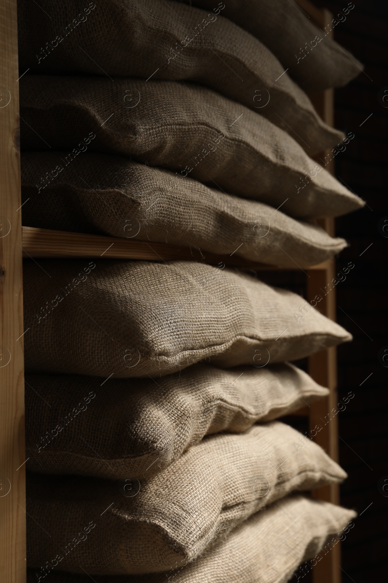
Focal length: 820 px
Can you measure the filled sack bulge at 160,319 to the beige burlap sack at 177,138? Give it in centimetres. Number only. 32.2
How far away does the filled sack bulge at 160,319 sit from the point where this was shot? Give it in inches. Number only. 49.1
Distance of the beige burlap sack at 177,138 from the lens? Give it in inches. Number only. 53.8
